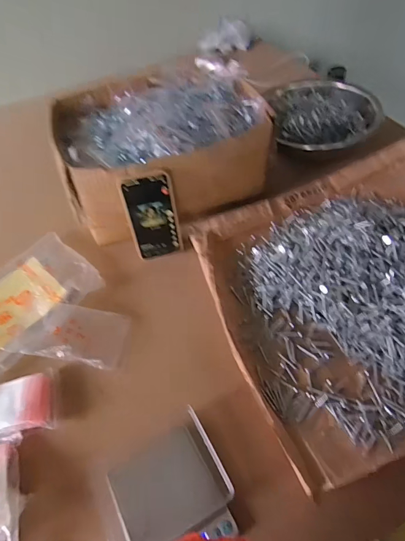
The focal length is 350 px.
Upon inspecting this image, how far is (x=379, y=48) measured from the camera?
160.9 centimetres

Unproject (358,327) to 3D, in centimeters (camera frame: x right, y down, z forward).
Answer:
(21.3, 7.9, 47.4)

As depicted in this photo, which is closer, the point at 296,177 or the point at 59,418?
the point at 59,418

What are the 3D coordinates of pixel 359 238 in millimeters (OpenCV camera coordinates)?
(230, -47, 506)

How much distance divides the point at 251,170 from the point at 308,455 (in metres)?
0.439

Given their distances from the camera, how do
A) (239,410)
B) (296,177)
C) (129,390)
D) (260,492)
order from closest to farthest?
1. (260,492)
2. (239,410)
3. (129,390)
4. (296,177)

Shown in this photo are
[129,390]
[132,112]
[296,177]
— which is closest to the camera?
[129,390]

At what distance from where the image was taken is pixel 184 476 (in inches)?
17.87

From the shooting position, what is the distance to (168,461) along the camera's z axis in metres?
0.462

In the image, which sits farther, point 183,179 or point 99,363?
point 183,179

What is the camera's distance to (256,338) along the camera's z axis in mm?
499

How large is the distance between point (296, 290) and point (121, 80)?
0.529 meters

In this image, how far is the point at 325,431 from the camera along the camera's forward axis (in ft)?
1.355

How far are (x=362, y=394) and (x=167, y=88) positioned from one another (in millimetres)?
605

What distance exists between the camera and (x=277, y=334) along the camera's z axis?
501 millimetres

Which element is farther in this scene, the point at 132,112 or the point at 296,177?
the point at 296,177

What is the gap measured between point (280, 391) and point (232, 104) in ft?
1.617

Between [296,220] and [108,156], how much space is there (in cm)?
33.5

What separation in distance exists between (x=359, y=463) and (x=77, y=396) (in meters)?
0.356

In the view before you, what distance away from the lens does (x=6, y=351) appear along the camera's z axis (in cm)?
50.0

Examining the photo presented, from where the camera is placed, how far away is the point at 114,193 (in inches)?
20.67

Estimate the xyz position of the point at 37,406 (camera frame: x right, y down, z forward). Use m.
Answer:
(-0.212, 0.173, 0.444)

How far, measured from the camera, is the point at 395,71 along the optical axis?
5.257 feet
